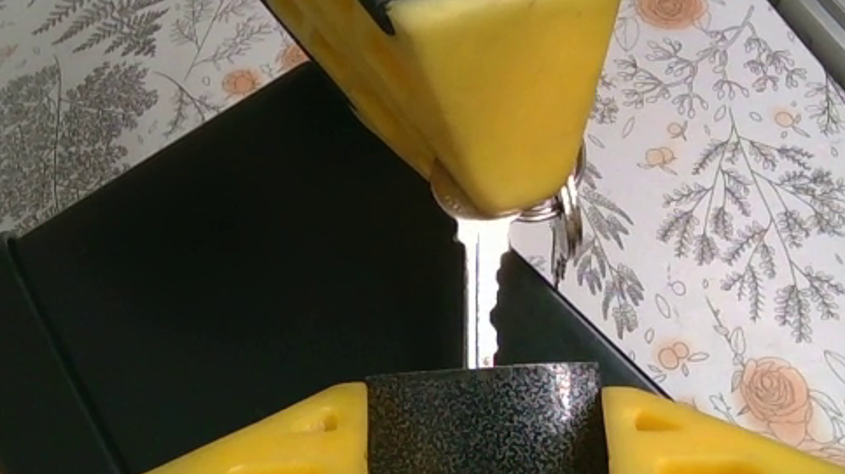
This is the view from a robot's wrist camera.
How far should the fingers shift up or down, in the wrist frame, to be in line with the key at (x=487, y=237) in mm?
up by 16
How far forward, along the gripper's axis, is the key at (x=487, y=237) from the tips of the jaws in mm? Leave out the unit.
23
